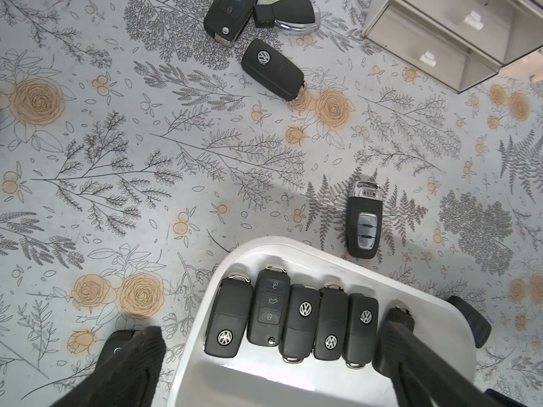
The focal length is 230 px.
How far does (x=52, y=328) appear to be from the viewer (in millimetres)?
189

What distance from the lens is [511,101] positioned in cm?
32.7

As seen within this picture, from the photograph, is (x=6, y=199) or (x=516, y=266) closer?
(x=6, y=199)

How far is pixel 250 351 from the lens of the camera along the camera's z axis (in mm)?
222

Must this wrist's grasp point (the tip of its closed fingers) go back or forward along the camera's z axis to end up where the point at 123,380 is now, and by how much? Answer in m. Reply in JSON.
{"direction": "back", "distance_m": 0.024}

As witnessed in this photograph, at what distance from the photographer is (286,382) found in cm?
22.7

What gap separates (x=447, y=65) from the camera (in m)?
0.273

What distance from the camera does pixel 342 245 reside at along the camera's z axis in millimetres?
254

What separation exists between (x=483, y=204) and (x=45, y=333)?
1.611 feet

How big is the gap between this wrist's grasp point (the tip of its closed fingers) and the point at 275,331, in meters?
0.130

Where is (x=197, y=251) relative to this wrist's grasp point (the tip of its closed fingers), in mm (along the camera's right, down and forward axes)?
(-70, -8, 124)

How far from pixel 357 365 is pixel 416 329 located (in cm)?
8.0

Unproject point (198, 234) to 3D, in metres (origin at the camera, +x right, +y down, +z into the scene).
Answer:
(-0.070, 0.028, 0.221)

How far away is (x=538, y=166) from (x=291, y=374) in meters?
0.430

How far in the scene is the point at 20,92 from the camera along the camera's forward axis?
7.69 inches

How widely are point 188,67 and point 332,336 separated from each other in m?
0.286

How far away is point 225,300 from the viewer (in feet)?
0.667

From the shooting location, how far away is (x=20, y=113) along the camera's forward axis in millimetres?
194

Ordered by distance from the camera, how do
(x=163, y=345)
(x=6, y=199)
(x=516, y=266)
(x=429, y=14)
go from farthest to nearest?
(x=516, y=266) → (x=429, y=14) → (x=6, y=199) → (x=163, y=345)

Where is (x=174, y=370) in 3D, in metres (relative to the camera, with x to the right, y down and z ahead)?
(-0.089, 0.143, 0.208)

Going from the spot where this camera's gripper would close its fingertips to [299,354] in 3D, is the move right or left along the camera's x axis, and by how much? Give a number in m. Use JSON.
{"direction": "right", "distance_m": 0.027}

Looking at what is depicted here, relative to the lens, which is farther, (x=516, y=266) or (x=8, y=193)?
(x=516, y=266)

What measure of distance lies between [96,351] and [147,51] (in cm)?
26.0

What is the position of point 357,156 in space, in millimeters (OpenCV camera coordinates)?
(99, -50, 265)

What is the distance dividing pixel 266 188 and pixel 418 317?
211 millimetres

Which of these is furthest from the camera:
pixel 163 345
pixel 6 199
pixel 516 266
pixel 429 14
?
pixel 516 266

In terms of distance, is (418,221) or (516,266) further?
(516,266)
